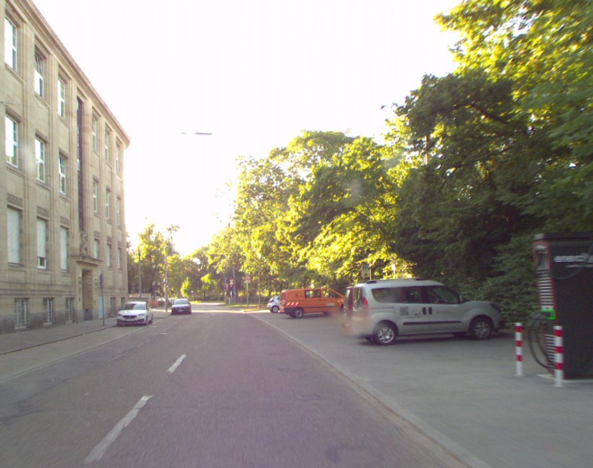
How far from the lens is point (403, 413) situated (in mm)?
6554

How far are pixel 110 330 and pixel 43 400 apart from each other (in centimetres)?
1844

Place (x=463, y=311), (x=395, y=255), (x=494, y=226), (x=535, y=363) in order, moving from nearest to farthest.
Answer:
(x=535, y=363) < (x=463, y=311) < (x=494, y=226) < (x=395, y=255)

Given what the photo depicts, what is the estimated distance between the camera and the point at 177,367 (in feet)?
34.7

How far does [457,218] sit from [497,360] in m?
7.55

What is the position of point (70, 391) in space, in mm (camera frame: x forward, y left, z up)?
(8072, 3878, -2638)

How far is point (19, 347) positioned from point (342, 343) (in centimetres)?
1039

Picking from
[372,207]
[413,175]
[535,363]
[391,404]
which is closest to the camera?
[391,404]

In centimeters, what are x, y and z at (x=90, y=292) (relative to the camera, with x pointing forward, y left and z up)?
(3276, 1396, -385)

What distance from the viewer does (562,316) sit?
8777mm

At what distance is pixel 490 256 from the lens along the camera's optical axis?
20142 mm

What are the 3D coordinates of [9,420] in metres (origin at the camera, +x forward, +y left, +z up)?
(6.11, 3.80, -2.42)

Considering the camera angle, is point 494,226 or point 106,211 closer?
point 494,226

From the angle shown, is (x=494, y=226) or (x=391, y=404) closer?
(x=391, y=404)

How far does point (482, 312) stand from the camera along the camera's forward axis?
15.6 m

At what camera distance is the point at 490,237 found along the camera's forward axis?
19525 millimetres

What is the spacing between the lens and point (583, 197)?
1340cm

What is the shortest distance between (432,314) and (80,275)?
22887mm

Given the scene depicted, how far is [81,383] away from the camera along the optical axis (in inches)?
349

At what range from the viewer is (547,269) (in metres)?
8.91

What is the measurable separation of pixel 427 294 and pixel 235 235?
48.2 metres

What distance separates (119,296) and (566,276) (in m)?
36.8

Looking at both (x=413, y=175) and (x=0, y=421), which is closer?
(x=0, y=421)
